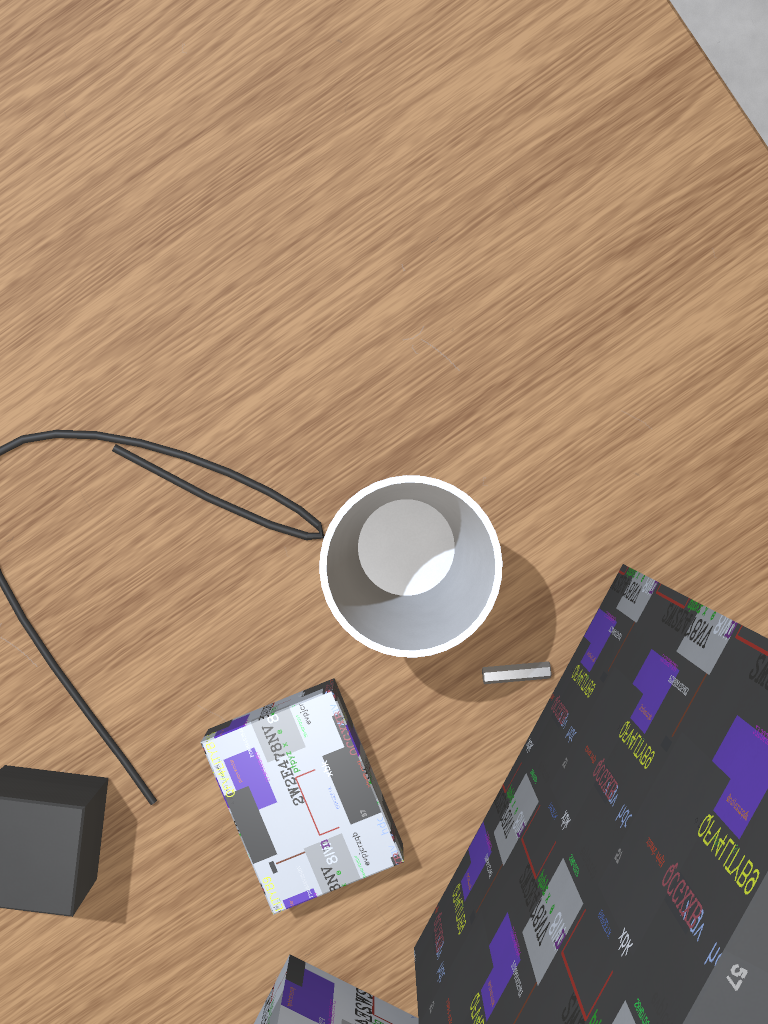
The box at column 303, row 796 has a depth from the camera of 60 centimeters.
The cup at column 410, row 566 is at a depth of 62 centimeters.
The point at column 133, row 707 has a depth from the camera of 63 centimeters.
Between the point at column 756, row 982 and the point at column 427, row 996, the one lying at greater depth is the point at column 427, row 996.
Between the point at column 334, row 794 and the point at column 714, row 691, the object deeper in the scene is the point at column 334, row 794.
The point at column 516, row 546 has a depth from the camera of 63 centimeters.
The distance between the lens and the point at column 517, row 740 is 63 centimeters.
